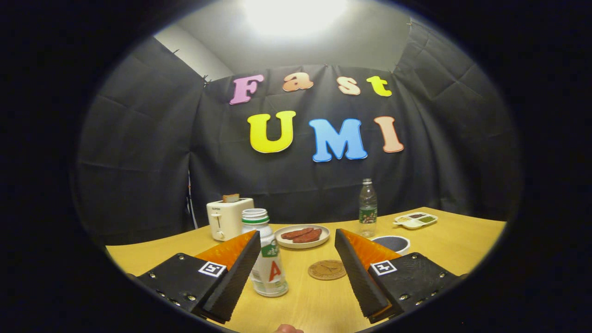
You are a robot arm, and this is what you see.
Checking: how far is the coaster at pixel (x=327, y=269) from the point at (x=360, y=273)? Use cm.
Roughly 26 cm
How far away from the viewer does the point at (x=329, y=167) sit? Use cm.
Roughly 85 cm
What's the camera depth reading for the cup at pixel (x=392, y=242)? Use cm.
Roughly 21 cm
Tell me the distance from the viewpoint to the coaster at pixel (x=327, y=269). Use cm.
Roughly 26 cm
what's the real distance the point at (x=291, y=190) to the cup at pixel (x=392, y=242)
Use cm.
Roughly 67 cm
